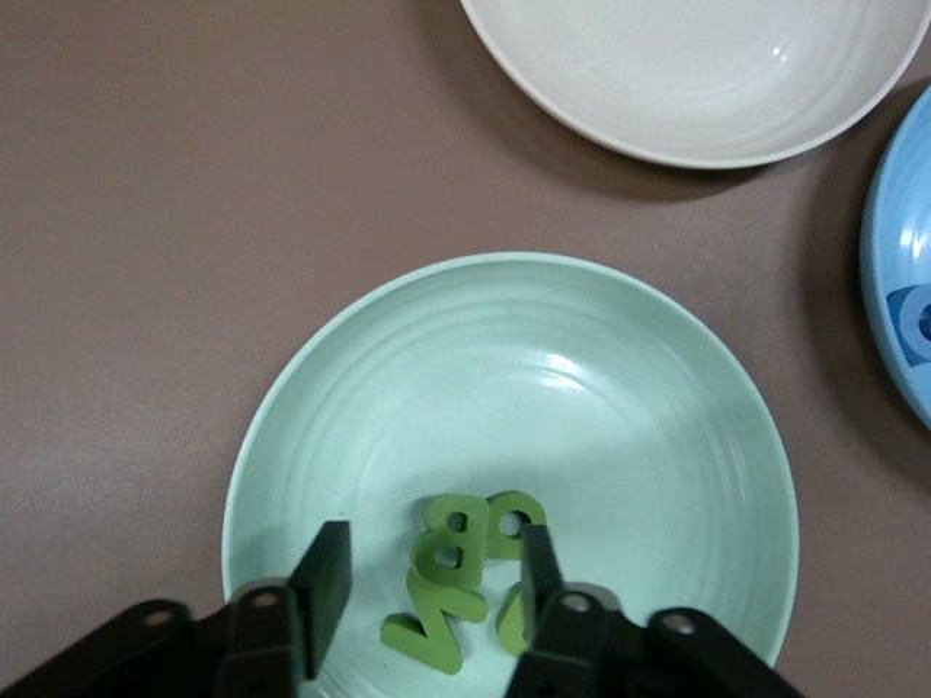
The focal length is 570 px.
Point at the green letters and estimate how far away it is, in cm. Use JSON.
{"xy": [461, 570], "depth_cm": 20.2}
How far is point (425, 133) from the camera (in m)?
0.225
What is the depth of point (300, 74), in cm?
22.2
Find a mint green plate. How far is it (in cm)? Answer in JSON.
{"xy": [611, 378], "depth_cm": 21.7}
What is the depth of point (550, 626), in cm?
10.8
